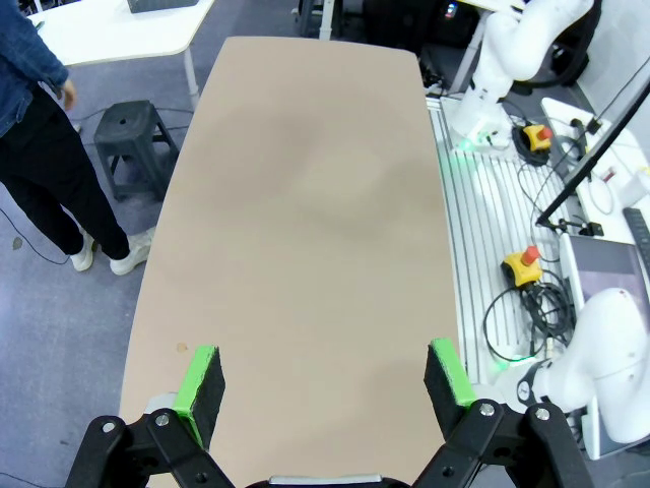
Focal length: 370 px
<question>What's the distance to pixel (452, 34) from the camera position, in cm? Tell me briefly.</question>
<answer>Somewhere near 253 cm.</answer>
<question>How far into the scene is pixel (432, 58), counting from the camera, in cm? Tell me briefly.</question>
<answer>Close to 245 cm.</answer>
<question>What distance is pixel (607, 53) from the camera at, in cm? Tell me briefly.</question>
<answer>Around 208 cm.</answer>
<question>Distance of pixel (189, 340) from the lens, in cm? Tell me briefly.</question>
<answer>Maybe 60 cm.</answer>
